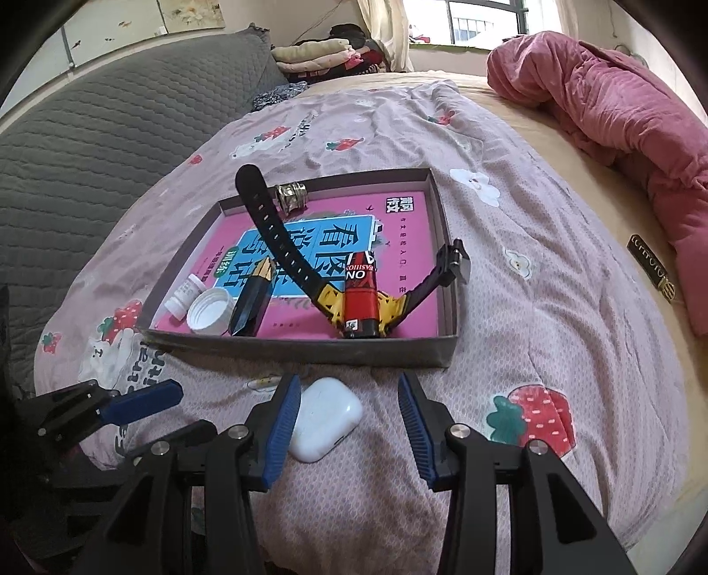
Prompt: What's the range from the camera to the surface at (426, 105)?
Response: 53.4 centimetres

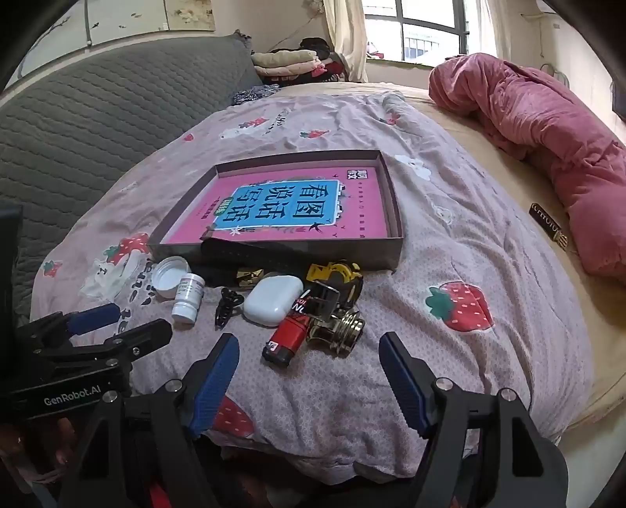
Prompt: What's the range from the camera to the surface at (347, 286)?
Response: 18.7 centimetres

